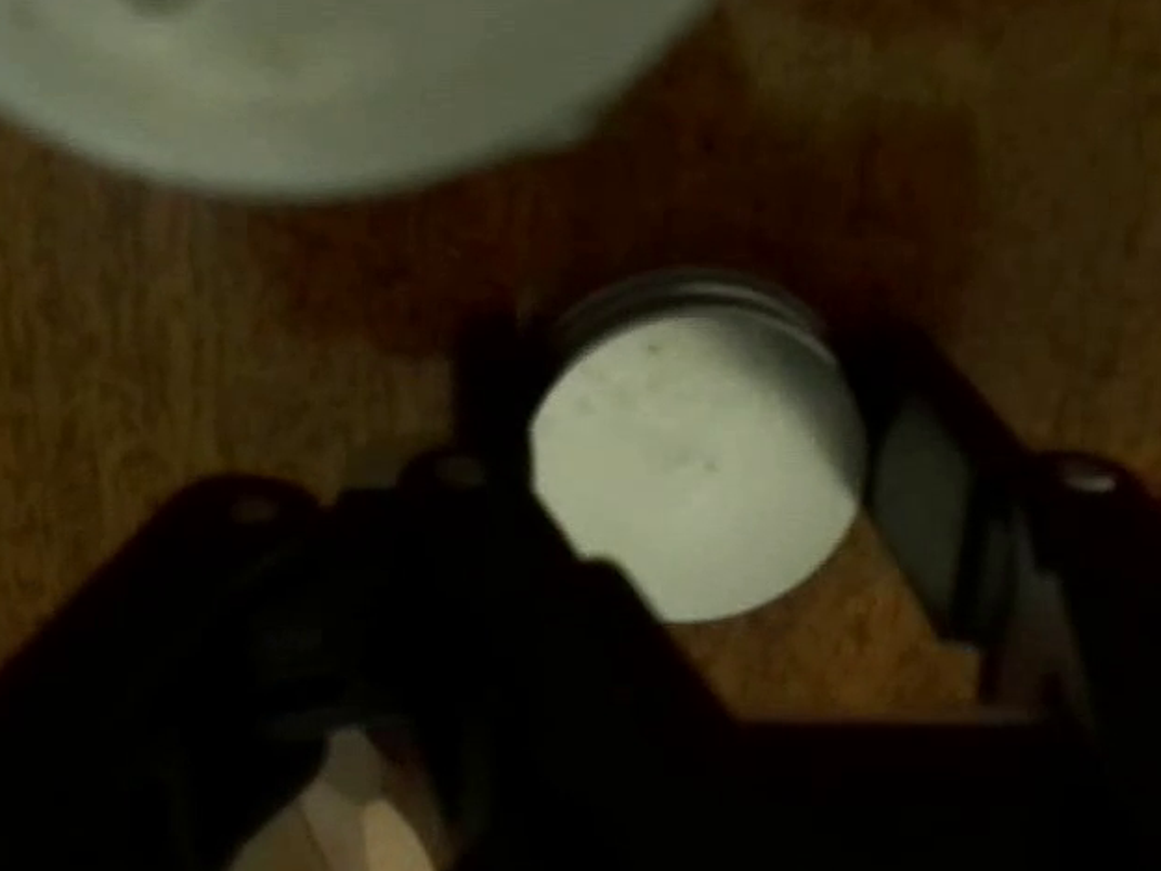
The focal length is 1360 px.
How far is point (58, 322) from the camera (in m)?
0.17
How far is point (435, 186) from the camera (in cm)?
16.1
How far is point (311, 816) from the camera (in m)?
0.17
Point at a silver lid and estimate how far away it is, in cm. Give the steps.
Pixel: (695, 468)
Endpoints: (616, 284), (770, 600)
Apparent size = √((770 - 616)² + (600 - 284)²) = 352 px
Real size ≈ 4.3 cm
Depth = focal length · real size / apparent size = 1360 · 4.3 / 352 = 16.6 cm
